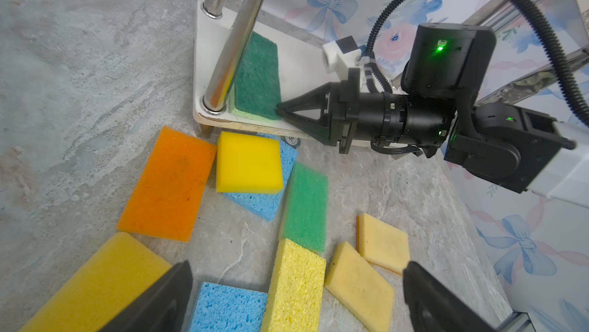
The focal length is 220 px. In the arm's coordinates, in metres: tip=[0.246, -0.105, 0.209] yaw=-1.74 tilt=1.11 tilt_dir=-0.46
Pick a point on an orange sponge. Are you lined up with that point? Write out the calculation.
Orange sponge: at (160, 212)
Going straight down, the gripper lands at: (203, 288)
Error right in the picture ≈ -0.058 m
Error up in the picture ≈ 0.064 m
Picture right, in the arm's axes = (cos(yaw), sin(yaw)) = (cos(-1.74), sin(-1.74)) = (-0.168, -0.986)
Picture up, in the arm's axes = (-sin(yaw), cos(yaw)) = (0.986, -0.168)
Move = error right · picture right + error up · picture up = -0.058 · (-0.168, -0.986) + 0.064 · (0.986, -0.168) = (0.073, 0.046) m
New position = tip + move = (0.246, -0.105) + (0.073, 0.046) = (0.319, -0.059) m
Distance to move = √(0.073² + 0.046²) = 0.086 m
Lined up (within 0.02 m)? 0.086 ≥ 0.02, so no
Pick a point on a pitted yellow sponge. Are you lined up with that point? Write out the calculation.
Pitted yellow sponge: at (355, 284)
Going straight down, the gripper lands at: (203, 288)
Error right in the picture ≈ 0.212 m
Error up in the picture ≈ 0.008 m
Picture right, in the arm's axes = (cos(yaw), sin(yaw)) = (cos(-1.74), sin(-1.74)) = (-0.168, -0.986)
Picture up, in the arm's axes = (-sin(yaw), cos(yaw)) = (0.986, -0.168)
Move = error right · picture right + error up · picture up = 0.212 · (-0.168, -0.986) + 0.008 · (0.986, -0.168) = (-0.028, -0.210) m
New position = tip + move = (0.246, -0.105) + (-0.028, -0.210) = (0.218, -0.315) m
Distance to move = √((-0.028)² + (-0.210)²) = 0.212 m
Lined up (within 0.02 m)? 0.212 ≥ 0.02, so no
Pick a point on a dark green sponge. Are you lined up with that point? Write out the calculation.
Dark green sponge: at (254, 94)
Going straight down, the gripper lands at: (203, 288)
Error right in the picture ≈ 0.006 m
Error up in the picture ≈ 0.197 m
Picture right, in the arm's axes = (cos(yaw), sin(yaw)) = (cos(-1.74), sin(-1.74)) = (-0.168, -0.986)
Picture up, in the arm's axes = (-sin(yaw), cos(yaw)) = (0.986, -0.168)
Move = error right · picture right + error up · picture up = 0.006 · (-0.168, -0.986) + 0.197 · (0.986, -0.168) = (0.193, -0.039) m
New position = tip + move = (0.246, -0.105) + (0.193, -0.039) = (0.439, -0.144) m
Distance to move = √(0.193² + (-0.039)²) = 0.197 m
Lined up (within 0.02 m)? 0.197 ≥ 0.02, so no
